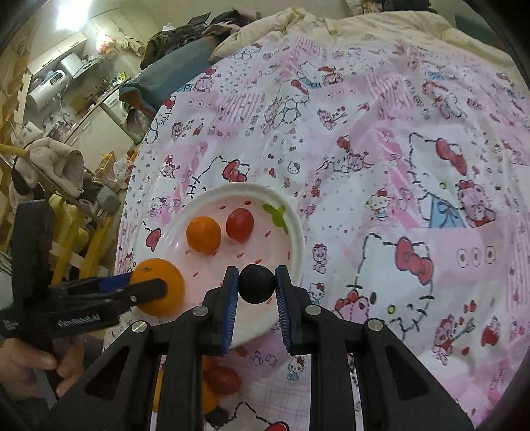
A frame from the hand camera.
Q1. Is the red tomato seen at (240, 222) less than 0.05 m wide from edge to edge?
A1. yes

Q2. Please say whether the smaller orange seen at (203, 232) is narrow enough for gripper fingers that open to 0.025 m.
A2. no

Q3. If the red tomato seen at (240, 222) had to go to where the smaller orange seen at (203, 232) is, what would the move be in the camera's left/right, up/down and forward/back directions?
A3. left 0.043 m; down 0.012 m; forward 0.002 m

